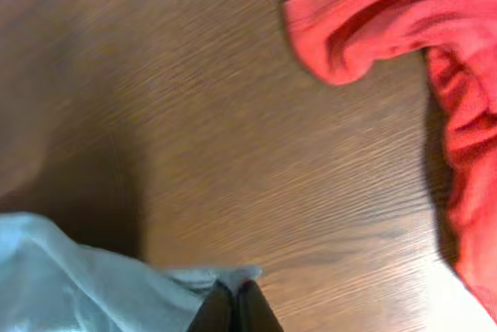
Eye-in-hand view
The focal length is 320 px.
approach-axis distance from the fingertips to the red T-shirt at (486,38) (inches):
5.5
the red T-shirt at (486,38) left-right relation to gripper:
right
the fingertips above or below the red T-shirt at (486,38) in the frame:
below
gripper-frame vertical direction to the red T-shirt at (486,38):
up
